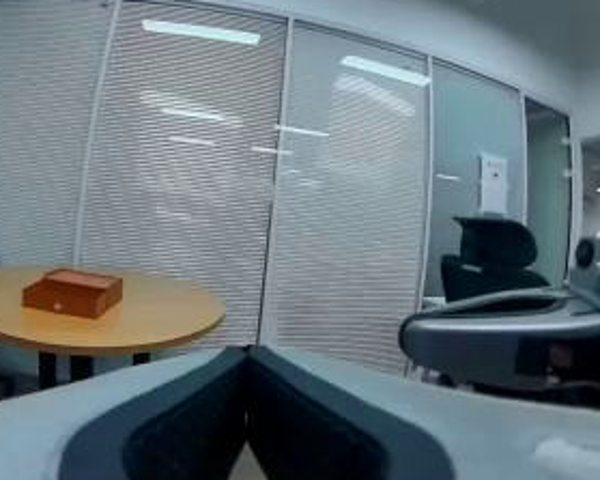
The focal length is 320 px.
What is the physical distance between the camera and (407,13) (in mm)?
2107

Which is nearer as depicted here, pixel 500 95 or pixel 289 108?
pixel 289 108

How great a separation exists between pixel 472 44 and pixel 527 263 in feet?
7.646

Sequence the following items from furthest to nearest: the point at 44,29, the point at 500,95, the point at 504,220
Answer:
the point at 500,95
the point at 44,29
the point at 504,220

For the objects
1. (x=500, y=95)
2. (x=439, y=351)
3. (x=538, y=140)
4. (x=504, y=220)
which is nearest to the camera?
(x=439, y=351)

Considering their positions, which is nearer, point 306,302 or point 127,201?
point 127,201

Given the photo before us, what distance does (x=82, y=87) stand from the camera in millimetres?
1488

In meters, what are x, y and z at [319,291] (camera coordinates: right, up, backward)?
(0.123, -0.325, -2.057)

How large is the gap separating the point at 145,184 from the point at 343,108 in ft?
4.340

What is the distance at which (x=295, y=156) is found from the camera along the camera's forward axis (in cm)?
192.5

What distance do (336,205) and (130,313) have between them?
1.405 m

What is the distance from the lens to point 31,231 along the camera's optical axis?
1.488 m

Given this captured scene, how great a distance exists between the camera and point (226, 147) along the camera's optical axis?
1791mm

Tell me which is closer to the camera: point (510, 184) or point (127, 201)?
point (127, 201)

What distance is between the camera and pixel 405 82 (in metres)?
2.137

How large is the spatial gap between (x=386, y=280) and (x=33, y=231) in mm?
2220

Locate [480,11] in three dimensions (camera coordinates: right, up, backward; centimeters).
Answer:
(170.4, 196.9, -234.0)

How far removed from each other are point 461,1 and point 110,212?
3.212 m

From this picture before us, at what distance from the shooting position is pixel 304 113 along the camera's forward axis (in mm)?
1918

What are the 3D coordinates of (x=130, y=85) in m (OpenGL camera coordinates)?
(-0.973, 0.882, -1.570)

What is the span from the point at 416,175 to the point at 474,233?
1226 millimetres

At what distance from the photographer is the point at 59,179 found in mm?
1511

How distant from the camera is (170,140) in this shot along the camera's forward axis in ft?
5.528
